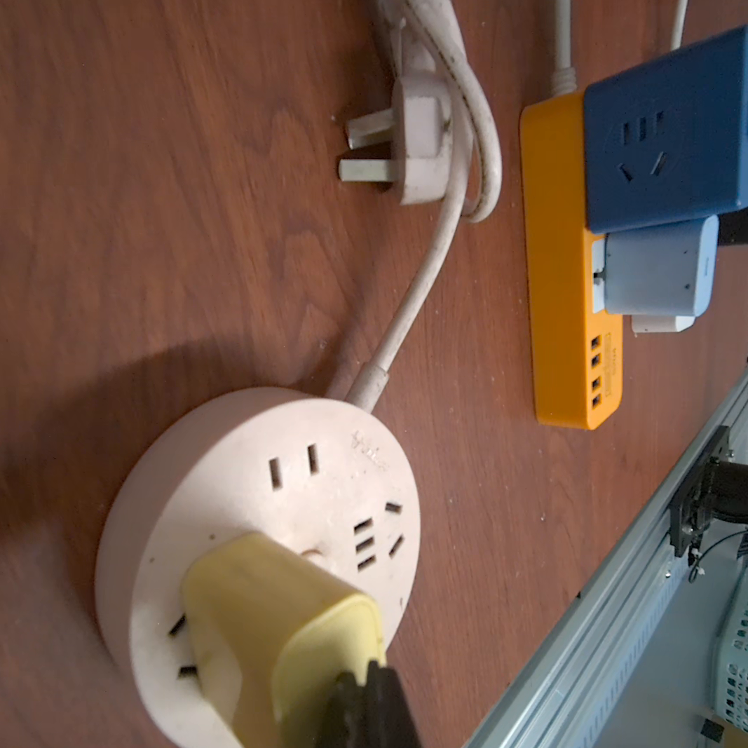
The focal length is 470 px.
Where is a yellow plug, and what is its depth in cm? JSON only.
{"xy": [282, 627], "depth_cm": 8.6}
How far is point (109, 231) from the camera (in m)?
0.113
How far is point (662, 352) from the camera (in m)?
0.409
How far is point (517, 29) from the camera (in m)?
0.207
